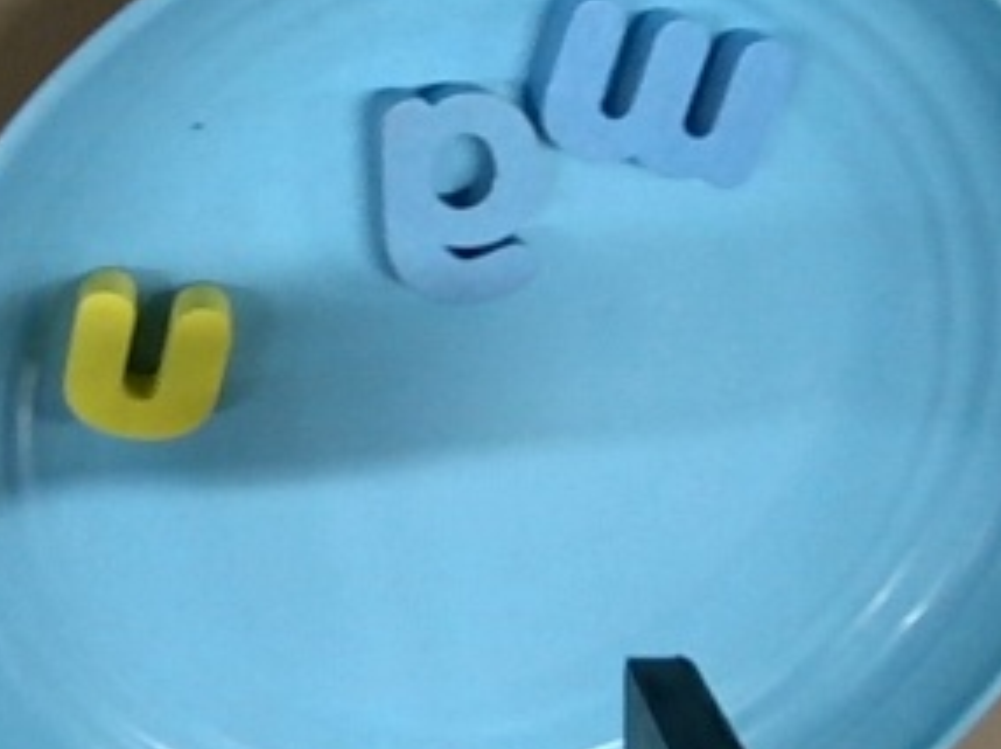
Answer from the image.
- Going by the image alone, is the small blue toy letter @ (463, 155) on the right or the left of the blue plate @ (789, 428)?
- Left.
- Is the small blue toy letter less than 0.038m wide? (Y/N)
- Y.
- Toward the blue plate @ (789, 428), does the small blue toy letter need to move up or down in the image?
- Down.
